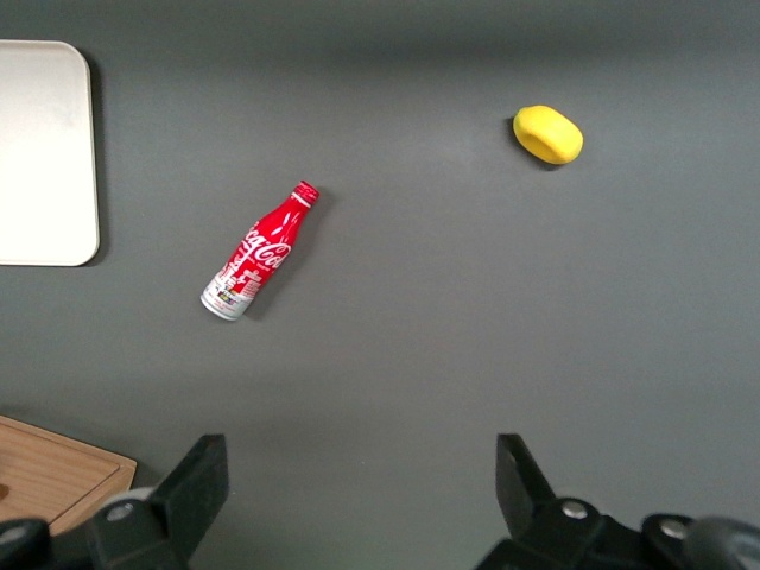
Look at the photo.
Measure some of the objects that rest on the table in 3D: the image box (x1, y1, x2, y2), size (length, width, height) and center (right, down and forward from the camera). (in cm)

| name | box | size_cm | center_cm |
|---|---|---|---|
| yellow lemon | [513, 104, 583, 165] | [8.0, 4.7, 6.1] | [19.3, -17.5, 53.8] |
| red coca-cola bottle | [201, 180, 319, 321] | [20.1, 5.4, 4.3] | [-14.5, -4.0, 57.3] |

